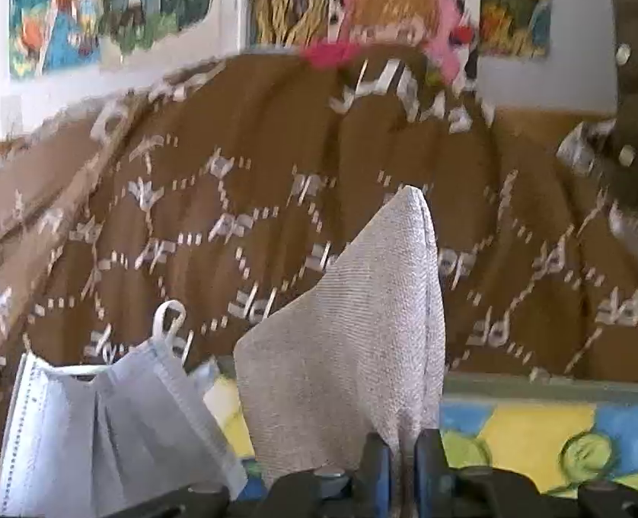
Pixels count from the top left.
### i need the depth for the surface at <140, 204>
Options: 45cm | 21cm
45cm

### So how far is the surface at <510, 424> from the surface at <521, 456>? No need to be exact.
2cm

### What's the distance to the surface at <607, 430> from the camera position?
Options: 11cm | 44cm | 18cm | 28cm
28cm

